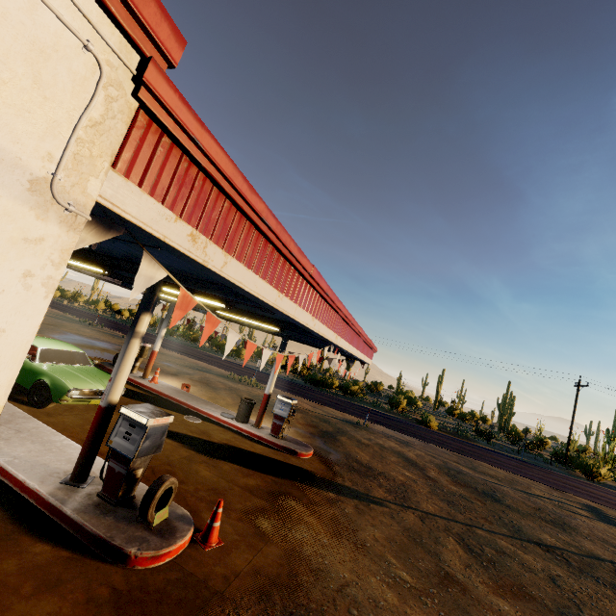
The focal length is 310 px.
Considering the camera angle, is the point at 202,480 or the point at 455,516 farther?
the point at 455,516

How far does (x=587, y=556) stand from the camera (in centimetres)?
951

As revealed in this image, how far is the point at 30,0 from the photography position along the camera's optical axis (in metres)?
1.20

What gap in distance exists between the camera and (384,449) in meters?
15.3

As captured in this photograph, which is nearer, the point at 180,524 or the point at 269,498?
the point at 180,524

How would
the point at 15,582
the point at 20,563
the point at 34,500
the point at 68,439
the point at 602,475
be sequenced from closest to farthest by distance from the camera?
the point at 15,582, the point at 20,563, the point at 34,500, the point at 68,439, the point at 602,475

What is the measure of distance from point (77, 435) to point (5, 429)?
4.96 feet

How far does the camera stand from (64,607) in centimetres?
354

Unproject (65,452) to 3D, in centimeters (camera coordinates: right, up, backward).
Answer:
(-496, -297, -631)

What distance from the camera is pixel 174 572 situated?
450cm

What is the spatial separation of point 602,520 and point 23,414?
22216mm

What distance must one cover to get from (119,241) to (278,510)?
669 centimetres

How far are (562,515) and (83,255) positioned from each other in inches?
758

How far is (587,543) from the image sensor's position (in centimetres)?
1060

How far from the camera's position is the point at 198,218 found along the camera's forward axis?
2.31 meters

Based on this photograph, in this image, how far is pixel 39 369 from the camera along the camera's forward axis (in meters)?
8.68

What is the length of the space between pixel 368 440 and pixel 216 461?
965 centimetres

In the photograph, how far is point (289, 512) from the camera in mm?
7262

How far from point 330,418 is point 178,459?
39.5 feet

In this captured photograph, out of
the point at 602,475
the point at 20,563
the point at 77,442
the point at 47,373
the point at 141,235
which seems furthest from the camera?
the point at 602,475

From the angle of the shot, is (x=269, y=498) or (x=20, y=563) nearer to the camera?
(x=20, y=563)

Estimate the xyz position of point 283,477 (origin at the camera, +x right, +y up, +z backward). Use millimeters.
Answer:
(-713, -4934, -8945)

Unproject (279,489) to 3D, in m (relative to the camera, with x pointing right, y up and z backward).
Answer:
(-0.75, -4.80, -8.16)
